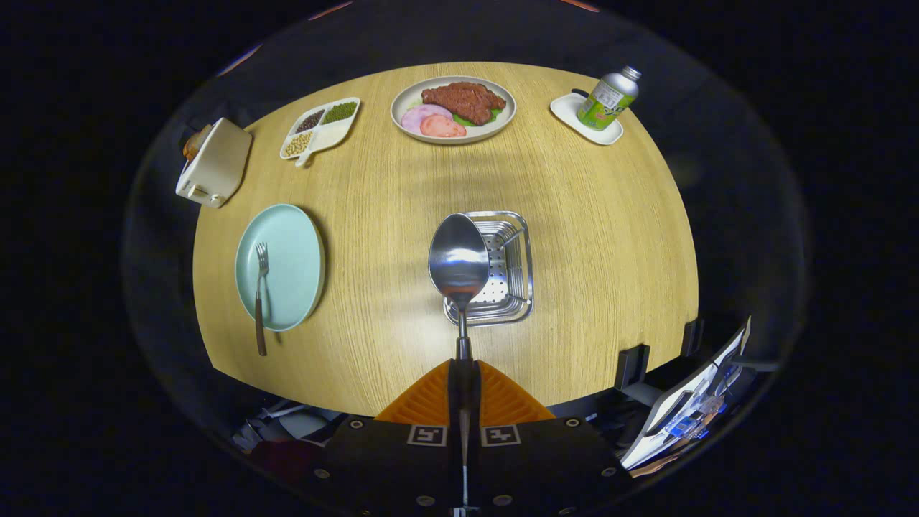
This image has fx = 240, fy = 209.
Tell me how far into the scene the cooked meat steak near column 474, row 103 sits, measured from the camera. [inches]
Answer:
11.3 in
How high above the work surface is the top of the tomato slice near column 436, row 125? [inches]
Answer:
0.9 in
